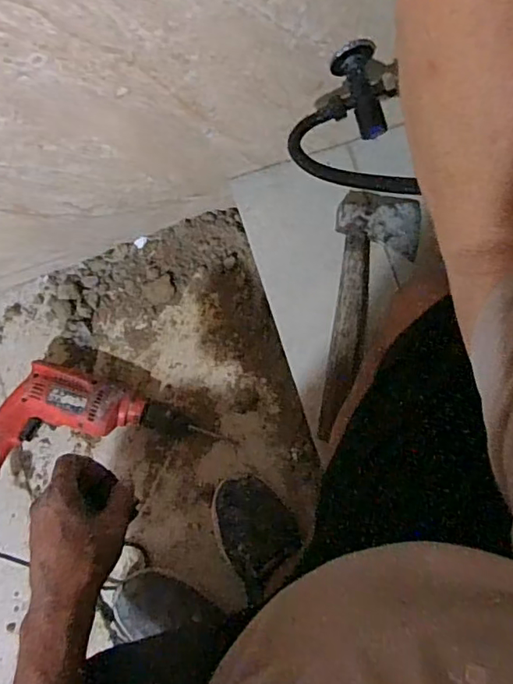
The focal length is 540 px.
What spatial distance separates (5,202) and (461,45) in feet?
1.790

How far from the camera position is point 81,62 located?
1.480ft

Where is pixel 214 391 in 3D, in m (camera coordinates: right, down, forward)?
(-0.065, 0.075, 0.827)

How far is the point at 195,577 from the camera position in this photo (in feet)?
2.579

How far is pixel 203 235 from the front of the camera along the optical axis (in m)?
0.833

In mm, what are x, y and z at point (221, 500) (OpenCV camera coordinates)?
(-50, 228, 782)

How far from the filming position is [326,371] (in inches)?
27.25

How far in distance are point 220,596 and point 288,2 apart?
0.724 metres

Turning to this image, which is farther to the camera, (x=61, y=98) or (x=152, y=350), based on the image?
(x=152, y=350)

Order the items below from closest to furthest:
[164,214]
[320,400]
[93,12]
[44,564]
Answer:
[93,12] → [44,564] → [320,400] → [164,214]

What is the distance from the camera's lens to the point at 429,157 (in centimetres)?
28.6

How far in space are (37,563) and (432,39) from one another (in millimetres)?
480

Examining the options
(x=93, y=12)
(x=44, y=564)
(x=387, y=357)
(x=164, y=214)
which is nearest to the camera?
(x=93, y=12)

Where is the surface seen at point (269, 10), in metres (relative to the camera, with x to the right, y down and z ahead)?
(0.011, -0.282, 0.463)

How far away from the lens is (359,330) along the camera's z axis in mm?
703

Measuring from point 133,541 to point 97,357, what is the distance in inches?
11.05

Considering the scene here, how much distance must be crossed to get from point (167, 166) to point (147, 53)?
203 millimetres

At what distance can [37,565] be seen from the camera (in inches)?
18.44

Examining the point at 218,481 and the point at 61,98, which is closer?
the point at 61,98

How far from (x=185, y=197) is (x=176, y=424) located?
0.336 m

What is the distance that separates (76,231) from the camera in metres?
0.750

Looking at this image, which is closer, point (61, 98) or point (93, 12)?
point (93, 12)

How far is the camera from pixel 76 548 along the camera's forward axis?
46.4 centimetres
